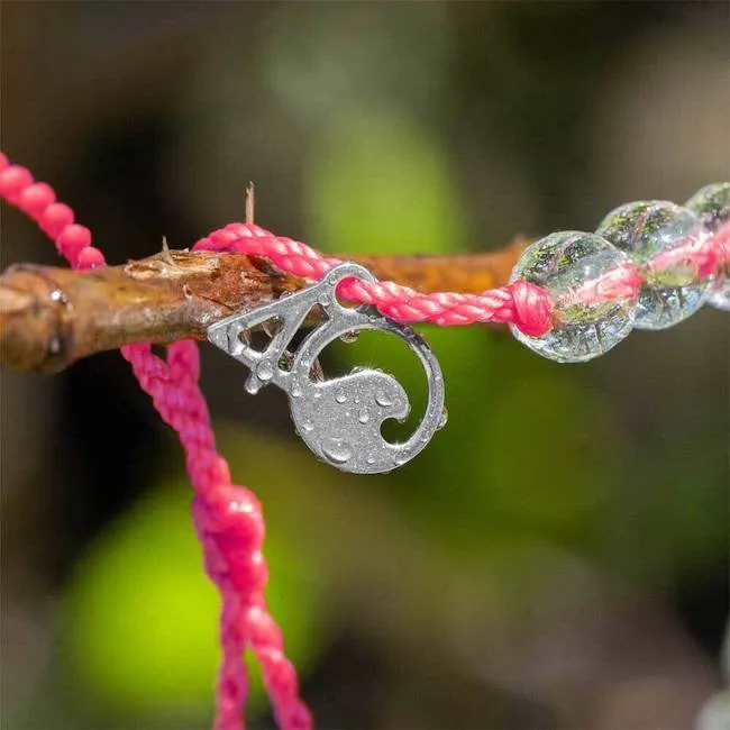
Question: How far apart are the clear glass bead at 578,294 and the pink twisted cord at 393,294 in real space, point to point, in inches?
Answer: 0.5 inches.

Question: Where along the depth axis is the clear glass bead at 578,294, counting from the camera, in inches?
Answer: 2.8 inches.

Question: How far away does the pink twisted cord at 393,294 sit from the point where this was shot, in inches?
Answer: 2.6 inches.

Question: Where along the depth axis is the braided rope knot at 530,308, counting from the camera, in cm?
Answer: 6.9 centimeters.

